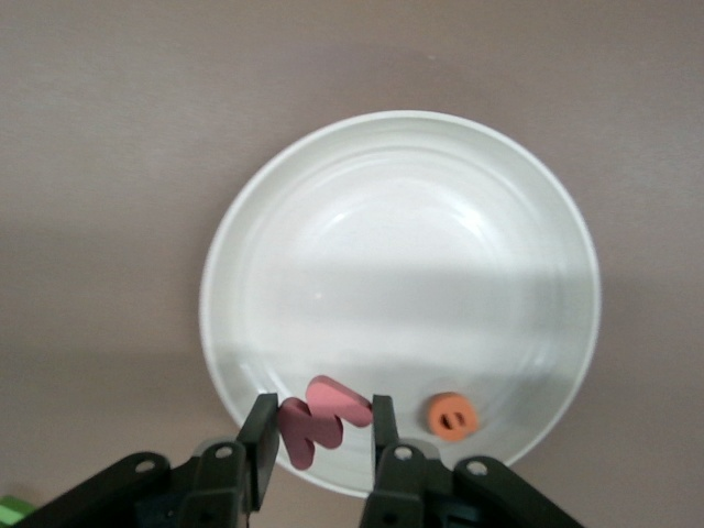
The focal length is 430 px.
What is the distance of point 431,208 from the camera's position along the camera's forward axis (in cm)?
22.2

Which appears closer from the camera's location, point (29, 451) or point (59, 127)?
point (59, 127)

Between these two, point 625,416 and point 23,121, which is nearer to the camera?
point 23,121

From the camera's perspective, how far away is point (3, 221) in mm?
219

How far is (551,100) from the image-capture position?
224 millimetres

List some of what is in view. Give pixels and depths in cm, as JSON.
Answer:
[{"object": "beige plate", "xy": [407, 199], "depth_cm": 22.0}]

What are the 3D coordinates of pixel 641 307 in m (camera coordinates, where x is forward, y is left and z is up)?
(0.243, -0.165, -0.024)

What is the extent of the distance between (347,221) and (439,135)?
6.2cm

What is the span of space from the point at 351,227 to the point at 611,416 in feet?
0.632

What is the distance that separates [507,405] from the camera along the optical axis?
0.236m

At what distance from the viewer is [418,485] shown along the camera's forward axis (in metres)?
0.102

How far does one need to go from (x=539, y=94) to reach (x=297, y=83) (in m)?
0.127

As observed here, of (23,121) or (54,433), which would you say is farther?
(54,433)

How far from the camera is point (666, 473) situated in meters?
0.259

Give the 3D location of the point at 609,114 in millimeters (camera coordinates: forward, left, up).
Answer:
(226, -137, 81)

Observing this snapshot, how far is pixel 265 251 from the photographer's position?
0.711 ft

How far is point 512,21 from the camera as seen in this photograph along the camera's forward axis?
0.217 meters

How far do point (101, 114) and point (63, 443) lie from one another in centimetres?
18.2
